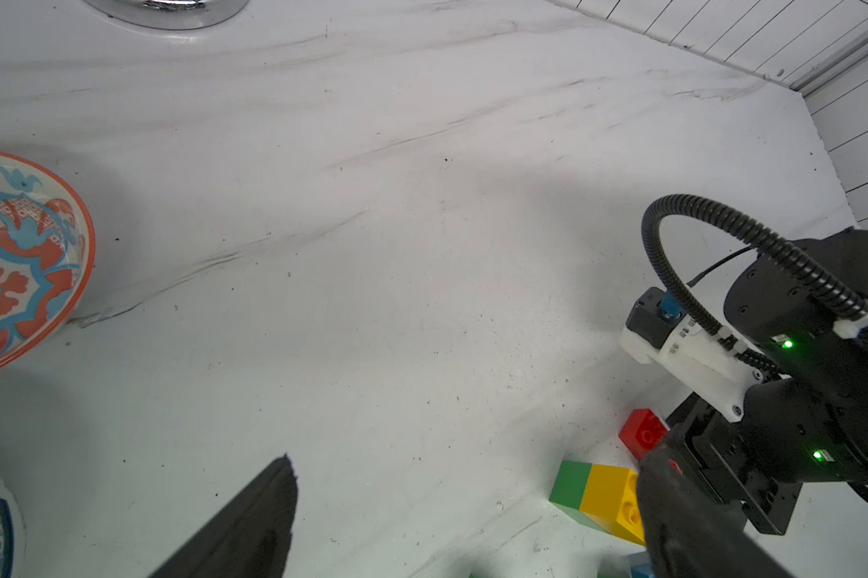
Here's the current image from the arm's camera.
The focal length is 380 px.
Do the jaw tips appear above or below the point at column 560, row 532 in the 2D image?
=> above
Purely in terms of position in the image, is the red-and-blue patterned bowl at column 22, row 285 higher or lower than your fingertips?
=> higher
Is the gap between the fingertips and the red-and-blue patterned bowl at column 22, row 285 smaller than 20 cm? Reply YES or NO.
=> NO
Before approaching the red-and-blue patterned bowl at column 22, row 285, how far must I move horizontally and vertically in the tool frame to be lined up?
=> 25.1 cm left, 2.7 cm down
